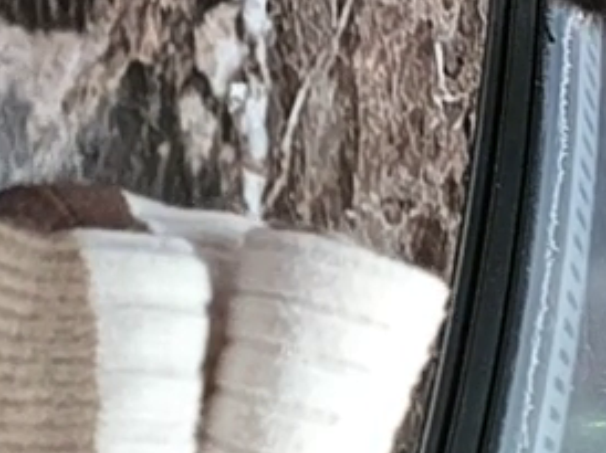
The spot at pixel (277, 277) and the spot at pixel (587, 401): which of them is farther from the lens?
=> the spot at pixel (587, 401)
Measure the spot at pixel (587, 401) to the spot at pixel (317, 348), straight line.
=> approx. 10.1 inches
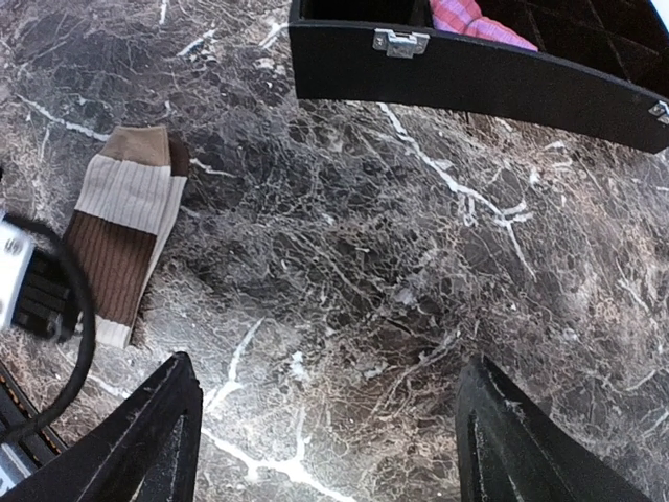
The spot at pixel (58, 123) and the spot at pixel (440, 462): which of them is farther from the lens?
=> the spot at pixel (58, 123)
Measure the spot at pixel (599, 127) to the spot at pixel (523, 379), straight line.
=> approx. 8.4 inches
